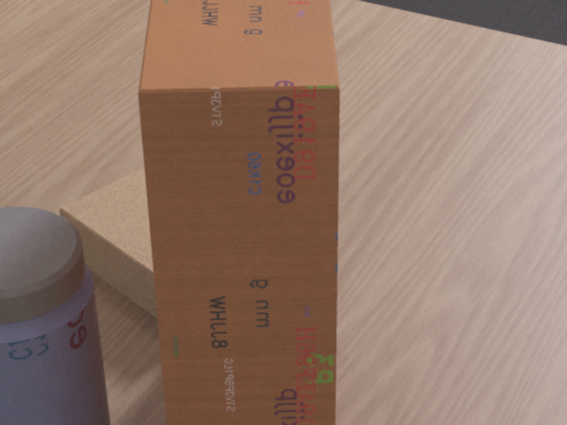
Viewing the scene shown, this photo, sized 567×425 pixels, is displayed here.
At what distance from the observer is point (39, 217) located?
49.7 cm

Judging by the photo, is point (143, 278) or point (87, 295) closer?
point (87, 295)

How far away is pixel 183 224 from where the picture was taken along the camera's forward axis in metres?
0.391

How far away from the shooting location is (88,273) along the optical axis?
49.9cm

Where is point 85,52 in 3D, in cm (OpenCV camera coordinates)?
(-12.8, -10.4, 86.3)

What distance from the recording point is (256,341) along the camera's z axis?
417 millimetres

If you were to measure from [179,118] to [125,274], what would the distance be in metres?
0.285

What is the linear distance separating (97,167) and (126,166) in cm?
1.6

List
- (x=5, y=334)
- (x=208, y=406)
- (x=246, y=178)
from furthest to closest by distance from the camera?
(x=5, y=334) > (x=208, y=406) > (x=246, y=178)

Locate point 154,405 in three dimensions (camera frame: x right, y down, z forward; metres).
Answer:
(-0.057, 0.086, 0.592)

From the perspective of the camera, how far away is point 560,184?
73.1 cm

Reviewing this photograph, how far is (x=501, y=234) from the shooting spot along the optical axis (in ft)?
2.275

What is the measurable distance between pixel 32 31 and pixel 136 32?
0.229ft

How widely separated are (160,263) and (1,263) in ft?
0.325

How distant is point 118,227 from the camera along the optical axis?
2.148 feet

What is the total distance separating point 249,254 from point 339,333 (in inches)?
9.45

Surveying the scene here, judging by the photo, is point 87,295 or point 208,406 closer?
point 208,406

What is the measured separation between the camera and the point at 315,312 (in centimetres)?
41.1

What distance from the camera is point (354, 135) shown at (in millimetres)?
775

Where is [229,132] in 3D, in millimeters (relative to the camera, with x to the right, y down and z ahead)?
(-15, -22, 373)

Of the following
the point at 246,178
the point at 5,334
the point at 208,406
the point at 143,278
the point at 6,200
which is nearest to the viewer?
the point at 246,178

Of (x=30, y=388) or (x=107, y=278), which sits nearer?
(x=30, y=388)

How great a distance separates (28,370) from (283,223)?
137 mm
